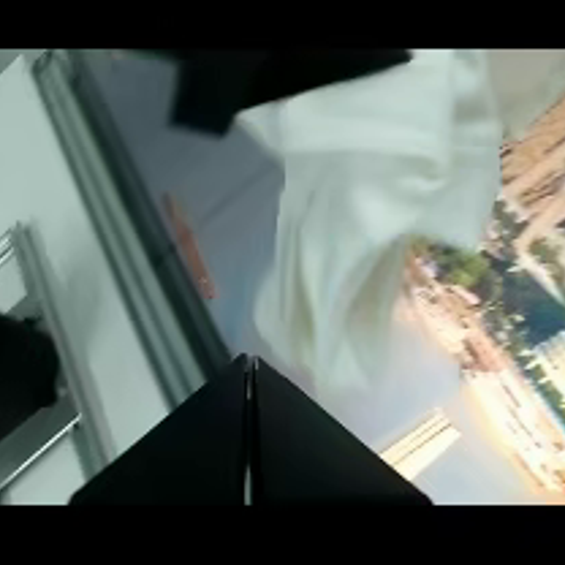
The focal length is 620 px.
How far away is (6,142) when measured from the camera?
0.90 meters

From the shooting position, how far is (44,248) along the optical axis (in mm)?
768

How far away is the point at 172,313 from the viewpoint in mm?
634

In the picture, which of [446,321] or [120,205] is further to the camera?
[120,205]

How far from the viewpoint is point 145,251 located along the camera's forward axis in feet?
2.25

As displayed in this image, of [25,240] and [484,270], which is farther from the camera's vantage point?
[25,240]

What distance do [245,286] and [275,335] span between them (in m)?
0.07

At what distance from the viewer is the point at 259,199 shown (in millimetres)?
629

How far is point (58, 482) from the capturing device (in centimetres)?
61.7

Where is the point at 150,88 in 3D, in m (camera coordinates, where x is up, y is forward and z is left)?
(0.244, 0.787, 0.166)

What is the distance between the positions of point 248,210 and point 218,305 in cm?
10.3

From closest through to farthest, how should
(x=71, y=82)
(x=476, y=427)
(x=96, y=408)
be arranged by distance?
1. (x=476, y=427)
2. (x=96, y=408)
3. (x=71, y=82)

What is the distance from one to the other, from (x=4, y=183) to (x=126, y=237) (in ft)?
0.93

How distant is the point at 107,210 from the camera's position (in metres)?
0.74

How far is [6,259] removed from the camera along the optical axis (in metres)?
0.79

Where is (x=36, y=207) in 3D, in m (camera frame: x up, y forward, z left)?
(0.099, 0.811, 0.325)

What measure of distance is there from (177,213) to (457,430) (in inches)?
14.89

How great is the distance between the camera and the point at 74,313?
0.70 meters

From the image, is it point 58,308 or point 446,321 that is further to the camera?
point 58,308

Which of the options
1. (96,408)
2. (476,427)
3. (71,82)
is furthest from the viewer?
(71,82)

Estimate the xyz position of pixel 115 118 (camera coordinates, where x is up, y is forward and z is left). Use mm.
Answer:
(212, 801, 215)

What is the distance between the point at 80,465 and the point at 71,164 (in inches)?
15.78

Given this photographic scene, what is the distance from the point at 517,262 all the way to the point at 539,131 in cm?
11.4
